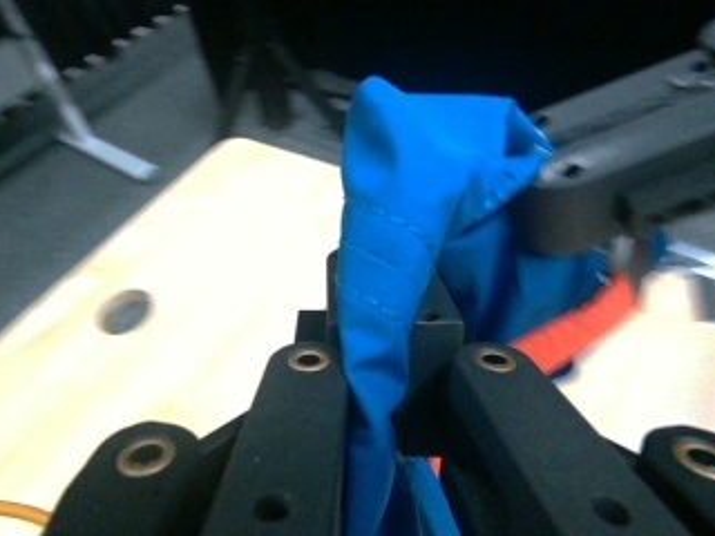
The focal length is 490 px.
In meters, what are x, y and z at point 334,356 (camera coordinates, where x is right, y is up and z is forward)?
(-0.004, -0.014, 0.077)

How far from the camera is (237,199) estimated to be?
50.7cm

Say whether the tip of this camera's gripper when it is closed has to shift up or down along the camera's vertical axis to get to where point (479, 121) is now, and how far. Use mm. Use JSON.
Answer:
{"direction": "up", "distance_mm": 36}

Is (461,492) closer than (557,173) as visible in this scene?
Yes

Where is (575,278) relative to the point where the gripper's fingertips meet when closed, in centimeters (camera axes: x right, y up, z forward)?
(4.7, 0.5, 0.0)

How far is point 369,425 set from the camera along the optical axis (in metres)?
0.07

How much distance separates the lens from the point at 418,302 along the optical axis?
7.6 centimetres

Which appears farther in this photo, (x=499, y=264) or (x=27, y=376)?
(x=27, y=376)

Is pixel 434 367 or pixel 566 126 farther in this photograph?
pixel 566 126

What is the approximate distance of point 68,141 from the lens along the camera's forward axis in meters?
1.68

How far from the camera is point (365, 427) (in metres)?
0.07

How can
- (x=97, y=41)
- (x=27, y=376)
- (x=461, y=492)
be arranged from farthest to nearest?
1. (x=97, y=41)
2. (x=27, y=376)
3. (x=461, y=492)

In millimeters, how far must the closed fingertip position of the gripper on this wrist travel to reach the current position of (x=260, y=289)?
326

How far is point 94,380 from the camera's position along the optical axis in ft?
1.25

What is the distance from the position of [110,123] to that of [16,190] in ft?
1.33

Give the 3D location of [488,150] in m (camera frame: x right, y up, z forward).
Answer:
(0.025, 0.022, 0.094)

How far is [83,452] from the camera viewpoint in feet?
1.12

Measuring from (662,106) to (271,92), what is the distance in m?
1.55

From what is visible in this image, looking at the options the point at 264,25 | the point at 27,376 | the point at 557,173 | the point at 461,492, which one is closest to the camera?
the point at 461,492

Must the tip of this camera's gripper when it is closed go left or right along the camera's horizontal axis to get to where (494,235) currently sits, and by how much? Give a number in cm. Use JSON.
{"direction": "right", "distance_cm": 2.6}

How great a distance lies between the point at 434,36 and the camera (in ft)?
4.16

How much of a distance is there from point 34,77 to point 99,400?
60.90 inches

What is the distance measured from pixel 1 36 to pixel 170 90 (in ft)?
1.85

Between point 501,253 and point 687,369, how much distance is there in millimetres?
327

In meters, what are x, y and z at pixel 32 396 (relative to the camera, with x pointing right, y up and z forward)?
(-0.263, -0.104, 0.375)

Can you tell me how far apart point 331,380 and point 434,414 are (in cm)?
2.2

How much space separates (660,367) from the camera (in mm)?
355
